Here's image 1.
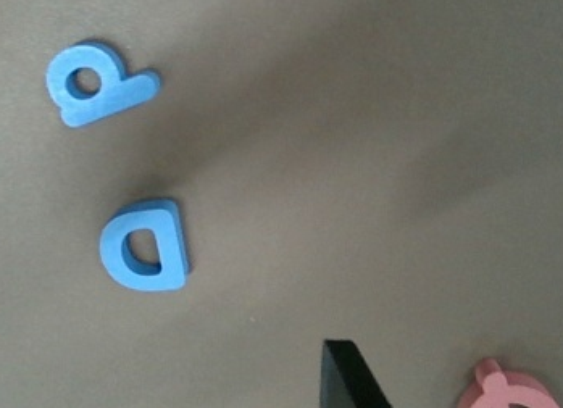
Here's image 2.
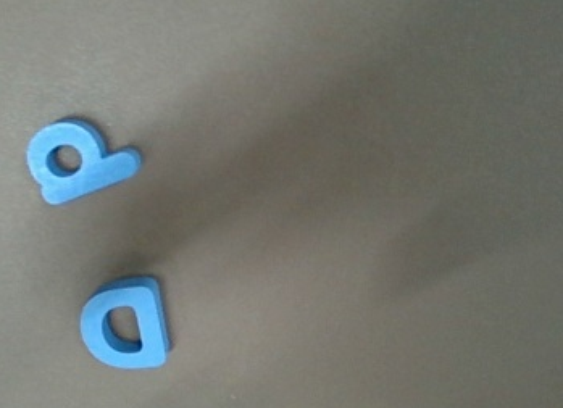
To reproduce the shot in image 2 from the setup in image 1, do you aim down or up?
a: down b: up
b
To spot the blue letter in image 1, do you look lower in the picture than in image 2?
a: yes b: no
b
